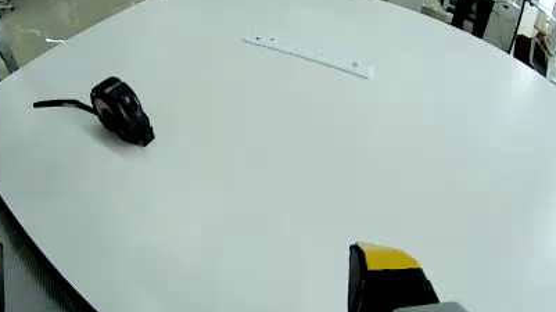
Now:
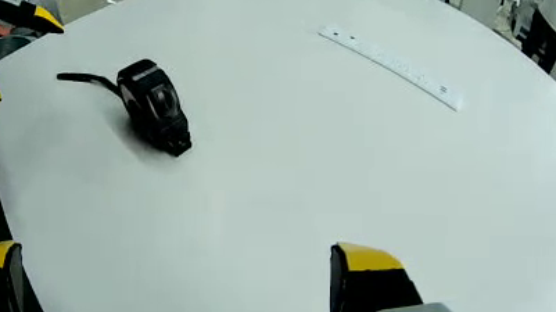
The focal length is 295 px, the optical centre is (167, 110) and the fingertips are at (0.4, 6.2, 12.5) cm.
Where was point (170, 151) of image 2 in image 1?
[139, 143]
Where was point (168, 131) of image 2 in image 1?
[135, 127]
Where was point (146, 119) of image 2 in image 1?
[118, 122]
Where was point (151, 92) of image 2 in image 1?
[120, 99]
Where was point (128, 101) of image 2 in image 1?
[101, 111]
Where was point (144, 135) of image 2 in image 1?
[117, 133]
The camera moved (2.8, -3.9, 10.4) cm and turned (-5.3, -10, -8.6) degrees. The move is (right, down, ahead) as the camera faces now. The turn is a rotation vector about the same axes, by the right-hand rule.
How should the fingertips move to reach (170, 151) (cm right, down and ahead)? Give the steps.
Match in image 1: (139, 143)
Lens distortion: small
Corrected for the turn = (139, 143) rotated by (5.3, 10, 8.6) degrees = (188, 115)
Disparity in y = 115 - 151 = -36 px
Pixels from centre = 115 - 110 = 5 px
Depth = (focal length * move down - pixels from centre * move ahead) / disparity = (295 * (-3.9) - 5 * 10.4) / (-36) = (-1150.5 - 52) / (-36) = -1202.5 / (-36) = 33.4 cm
Right of the camera = (x - centre x) * depth / focal length = (170 - 167) * 33.4 / 295 = 0.3 cm
Down from the camera = (y - centre y) * depth / focal length = (151 - 110) * 33.4 / 295 = 4.6 cm
Offset = (right, down, depth) - fingertips = (0.3, 4.6, 33.4) - (0.4, 6.2, 12.5) = (-0.1, -1.6, 20.9) cm
If I closed now, would that point be between the fingertips? no
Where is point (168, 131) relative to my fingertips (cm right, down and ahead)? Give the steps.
Match in image 1: (135, 127)
Lens distortion: small
Corrected for the turn = (135, 127) rotated by (5.3, 10, 8.6) degrees = (186, 99)
Disparity in y = 99 - 131 = -32 px
Pixels from centre = 99 - 110 = -11 px
Depth = (focal length * move down - pixels from centre * move ahead) / disparity = (295 * (-3.9) - (-11) * 10.4) / (-32) = (-1150.5 - (-114.4)) / (-32) = -1036.1 / (-32) = 32.4 cm
Right of the camera = (x - centre x) * depth / focal length = (168 - 167) * 32.4 / 295 = 0.1 cm
Down from the camera = (y - centre y) * depth / focal length = (131 - 110) * 32.4 / 295 = 2.3 cm
Offset = (right, down, depth) - fingertips = (0.1, 2.3, 32.4) - (0.4, 6.2, 12.5) = (-0.3, -3.9, 19.9) cm
If I closed now, would that point be between the fingertips? no
